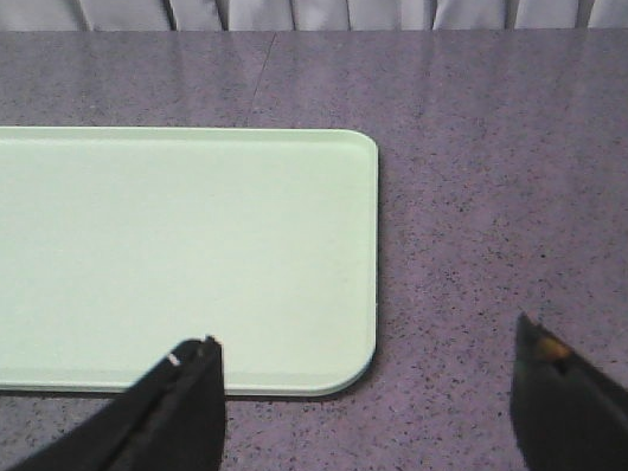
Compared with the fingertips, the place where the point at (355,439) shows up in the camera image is lower.
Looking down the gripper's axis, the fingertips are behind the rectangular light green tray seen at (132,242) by 277 mm.
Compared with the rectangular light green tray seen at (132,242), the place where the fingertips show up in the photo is lower.
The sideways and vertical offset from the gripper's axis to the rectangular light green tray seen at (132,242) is 159 mm to the left and 89 mm down.
